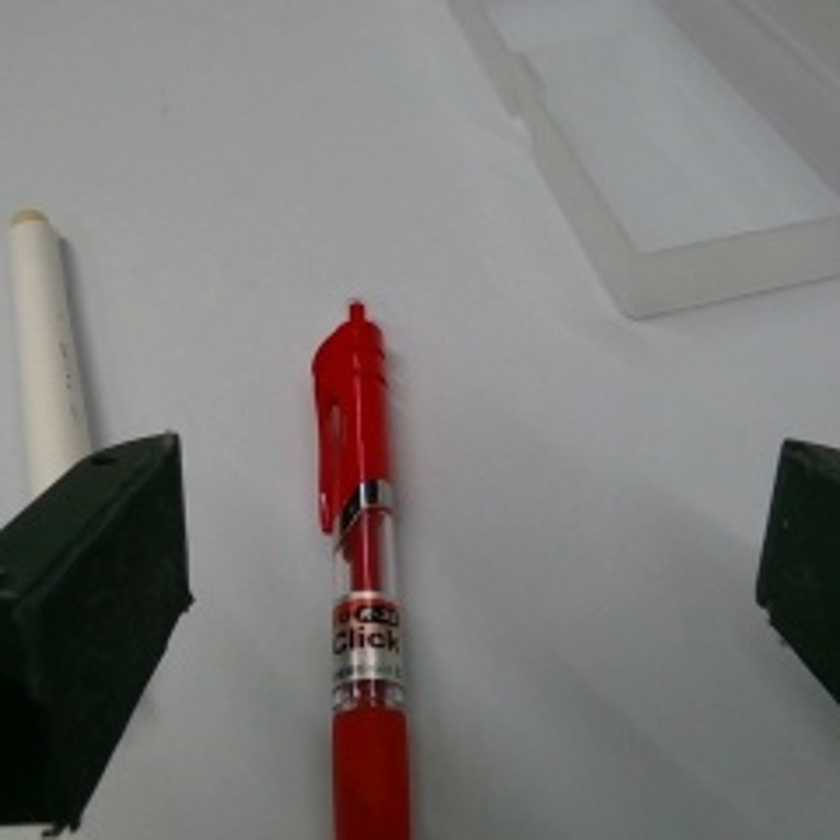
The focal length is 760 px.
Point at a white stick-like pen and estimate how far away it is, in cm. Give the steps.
Pixel: (57, 421)
Opposite edges: (20, 354), (75, 348)
Span in pixels = √((75 - 20)² + (354 - 348)²) = 55 px
True span ≈ 1.2 cm
Distance = focal length · true span / span in pixels = 760 · 1.2 / 55 = 16.6 cm
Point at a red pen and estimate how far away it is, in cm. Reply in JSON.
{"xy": [355, 495], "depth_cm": 14.0}
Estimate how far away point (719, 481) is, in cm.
14.5
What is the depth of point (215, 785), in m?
0.121
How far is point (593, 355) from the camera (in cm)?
16.8
